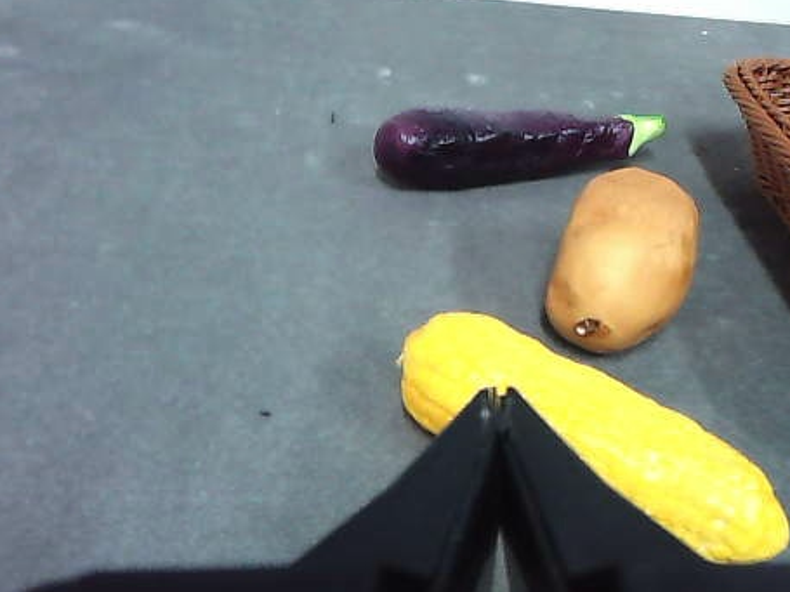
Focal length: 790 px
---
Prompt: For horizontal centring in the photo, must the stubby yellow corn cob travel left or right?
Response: left

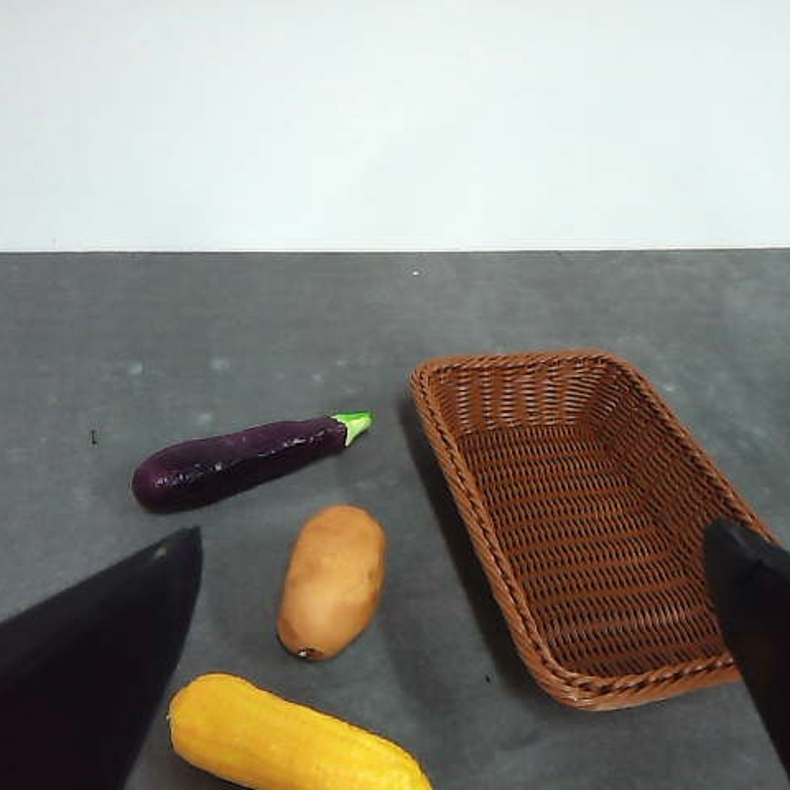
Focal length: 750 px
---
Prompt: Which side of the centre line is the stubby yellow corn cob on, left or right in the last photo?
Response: left

